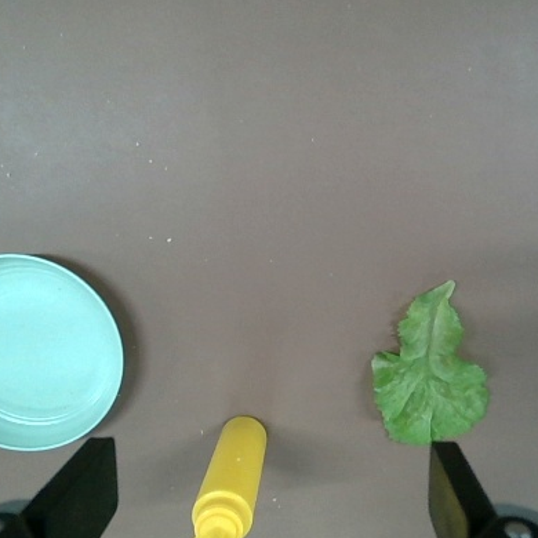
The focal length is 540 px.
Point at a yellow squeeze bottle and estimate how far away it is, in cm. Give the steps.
Pixel: (229, 480)
Edges: (196, 497), (251, 525)
Size in the image = √((251 − 196)² + (525 − 497)²) = 62 px
Physical size ≈ 5.0 cm
Depth = focal length × physical size ÷ size in the image = 540 × 5.0 ÷ 62 = 43.5 cm
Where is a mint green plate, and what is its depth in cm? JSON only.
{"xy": [20, 349], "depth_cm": 53.1}
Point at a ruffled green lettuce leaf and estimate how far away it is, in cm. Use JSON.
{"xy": [429, 373], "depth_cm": 53.1}
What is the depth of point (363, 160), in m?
0.51
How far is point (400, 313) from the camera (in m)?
0.53
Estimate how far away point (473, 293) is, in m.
0.53
